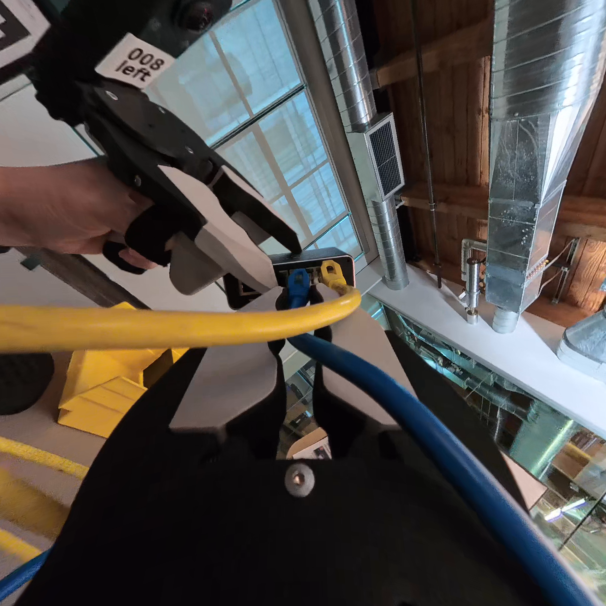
How distant is the spot at pixel 344,221 from the switch at 347,262? No need to be exact. Answer: ~3.7 metres
I'm wondering how far the spot at pixel 592,92 is from the blue plug at 297,278. No need to be exact. Answer: ~2.0 metres
Okay, the switch at 347,262 versus the blue plug at 297,278: which one's closer to the camera? Answer: the blue plug
How far away from the viewer does the spot at pixel 344,221 sit? No need to be exact. Answer: ~3.7 metres
Depth to the spot at pixel 302,158, please. No need to be exact. Answer: ~3.0 metres
Quick one: depth of the spot at pixel 186,112? No need to be exact. Answer: ~2.3 metres
Say the depth of the spot at pixel 592,92. No need to be exact. Answer: ~1.2 metres
Looking at this photo, what's the depth of the spot at pixel 118,284? No need to be exact. Answer: ~2.5 metres
